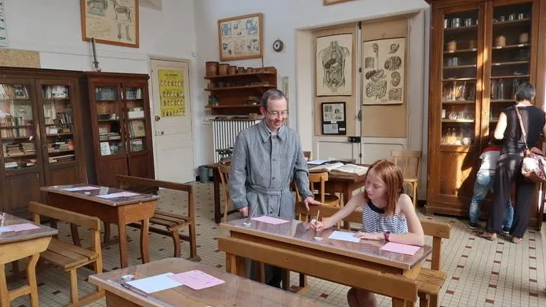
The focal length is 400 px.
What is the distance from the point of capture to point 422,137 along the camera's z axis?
5211mm

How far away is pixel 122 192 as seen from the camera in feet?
11.3

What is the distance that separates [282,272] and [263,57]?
4.43m

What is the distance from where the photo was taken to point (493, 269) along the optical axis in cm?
327

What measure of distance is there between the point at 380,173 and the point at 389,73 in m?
3.81

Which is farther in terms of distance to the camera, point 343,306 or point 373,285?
point 343,306

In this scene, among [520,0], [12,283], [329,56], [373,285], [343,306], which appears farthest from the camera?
[329,56]

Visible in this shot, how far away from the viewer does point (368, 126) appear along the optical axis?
573 centimetres

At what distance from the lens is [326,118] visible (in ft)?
20.1

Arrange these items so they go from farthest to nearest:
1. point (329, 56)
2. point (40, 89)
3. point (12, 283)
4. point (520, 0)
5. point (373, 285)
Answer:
1. point (329, 56)
2. point (40, 89)
3. point (520, 0)
4. point (12, 283)
5. point (373, 285)

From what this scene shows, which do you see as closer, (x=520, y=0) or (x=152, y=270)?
(x=152, y=270)

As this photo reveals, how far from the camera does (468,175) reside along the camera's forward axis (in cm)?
454

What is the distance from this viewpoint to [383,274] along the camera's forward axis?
5.04ft

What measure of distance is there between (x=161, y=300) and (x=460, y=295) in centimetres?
230

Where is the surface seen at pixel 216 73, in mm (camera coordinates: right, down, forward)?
(-965, -1358, 6787)

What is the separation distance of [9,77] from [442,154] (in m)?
5.08

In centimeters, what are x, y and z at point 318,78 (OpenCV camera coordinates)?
(69, -116, 615)

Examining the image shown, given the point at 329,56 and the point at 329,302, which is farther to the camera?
the point at 329,56

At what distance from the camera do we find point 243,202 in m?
2.36

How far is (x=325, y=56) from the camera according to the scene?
601 centimetres

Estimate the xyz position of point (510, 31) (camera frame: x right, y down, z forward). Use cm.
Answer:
(255, -131, 430)

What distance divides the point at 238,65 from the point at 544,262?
5104 millimetres

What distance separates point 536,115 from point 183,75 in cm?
542
